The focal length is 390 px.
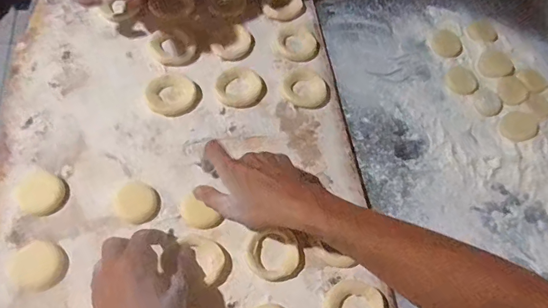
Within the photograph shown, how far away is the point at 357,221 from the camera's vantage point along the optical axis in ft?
1.20

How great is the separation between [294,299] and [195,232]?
13.1 centimetres

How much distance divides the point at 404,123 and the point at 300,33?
20.2cm

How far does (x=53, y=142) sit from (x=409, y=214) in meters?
0.44

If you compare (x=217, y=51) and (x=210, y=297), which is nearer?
(x=210, y=297)

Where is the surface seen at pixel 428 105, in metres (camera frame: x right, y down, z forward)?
(0.227, -0.071, 0.575)

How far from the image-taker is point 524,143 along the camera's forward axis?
54.8cm

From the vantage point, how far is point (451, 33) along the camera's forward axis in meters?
0.64

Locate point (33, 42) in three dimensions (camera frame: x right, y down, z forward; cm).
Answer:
(-31.9, -14.9, 52.1)

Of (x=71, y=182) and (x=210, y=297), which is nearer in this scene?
(x=210, y=297)

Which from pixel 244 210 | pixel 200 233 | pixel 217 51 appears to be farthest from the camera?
pixel 217 51

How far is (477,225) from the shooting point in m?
0.49

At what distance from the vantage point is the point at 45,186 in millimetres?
440

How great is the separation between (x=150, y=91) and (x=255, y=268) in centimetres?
26.6

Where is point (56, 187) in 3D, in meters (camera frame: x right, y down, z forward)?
(-0.245, 0.038, 0.441)

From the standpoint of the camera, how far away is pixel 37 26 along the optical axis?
0.54 metres

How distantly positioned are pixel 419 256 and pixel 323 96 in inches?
10.76

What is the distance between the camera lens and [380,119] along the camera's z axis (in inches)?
21.75

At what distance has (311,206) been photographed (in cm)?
37.0

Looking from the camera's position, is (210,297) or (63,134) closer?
(210,297)

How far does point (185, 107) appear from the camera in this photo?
504 mm

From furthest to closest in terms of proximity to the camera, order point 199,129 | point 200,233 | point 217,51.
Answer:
1. point 217,51
2. point 199,129
3. point 200,233

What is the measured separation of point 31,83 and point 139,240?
27.5 cm
